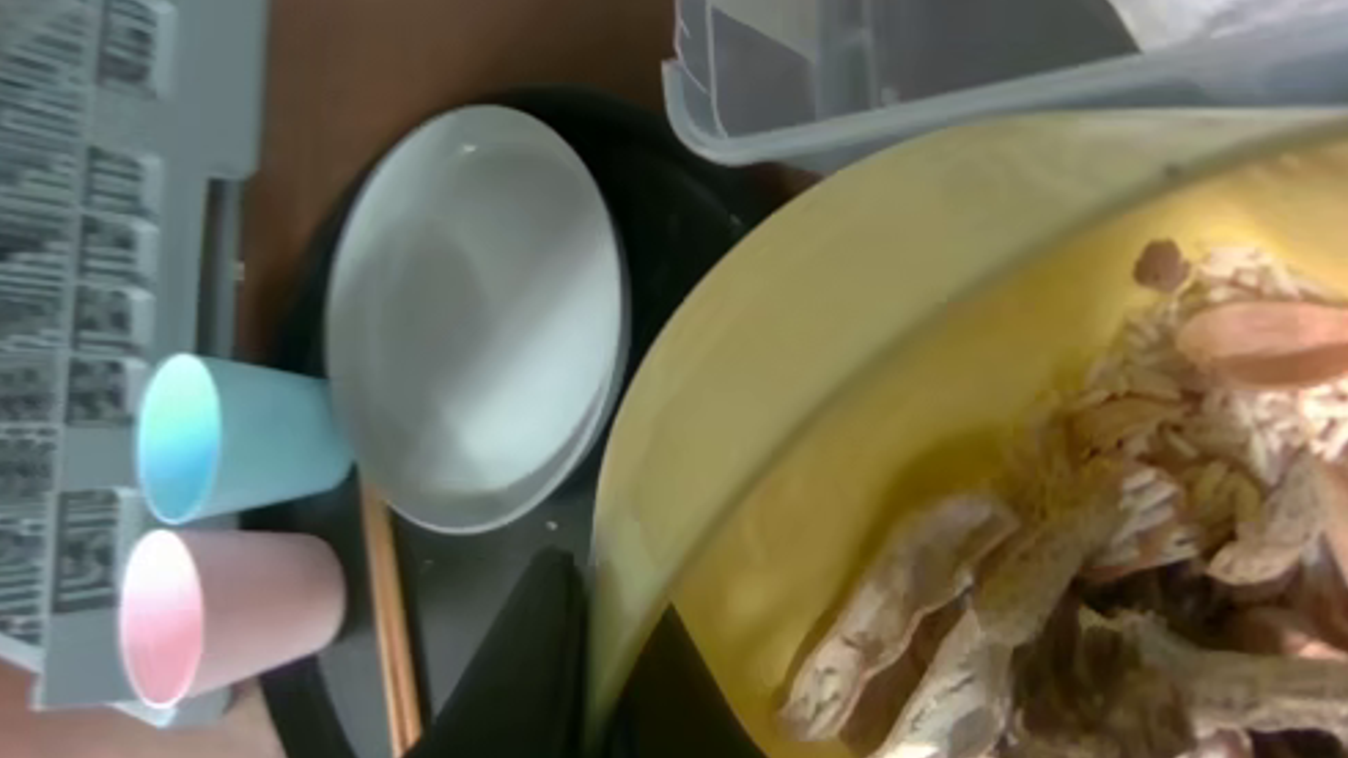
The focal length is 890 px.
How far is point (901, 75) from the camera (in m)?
0.293
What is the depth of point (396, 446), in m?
0.427
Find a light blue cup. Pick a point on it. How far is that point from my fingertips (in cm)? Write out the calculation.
Where the fingertips would meet: at (585, 594), depth ≈ 9.5 cm
Light blue cup: at (245, 449), depth ≈ 40.2 cm
Forward = object depth - fingertip depth = 40.2 - 9.5 = 30.7 cm
Right of the fingertips ≈ -15.5 cm
Down from the fingertips ≈ 4.8 cm
Total distance = sqrt(forward^2 + right^2 + down^2) = sqrt(30.7^2 + (-15.5)^2 + 4.8^2) = 34.7 cm
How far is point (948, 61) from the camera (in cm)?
28.4
